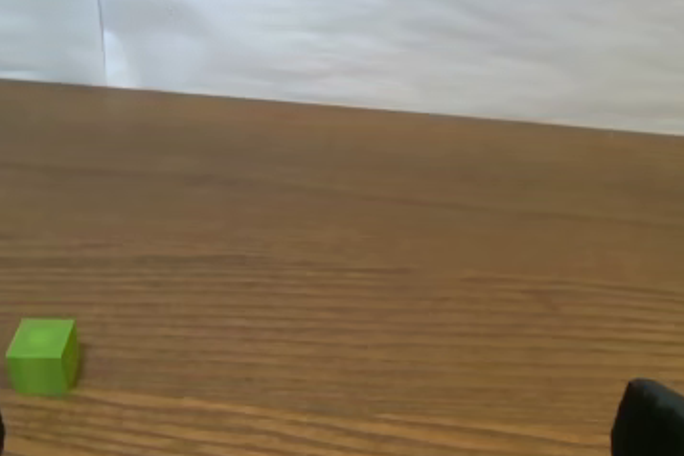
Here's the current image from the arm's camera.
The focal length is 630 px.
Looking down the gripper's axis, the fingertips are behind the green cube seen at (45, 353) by 15.8 cm.
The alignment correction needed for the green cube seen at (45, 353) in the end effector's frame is 12.8 cm to the left and 12.5 cm down.
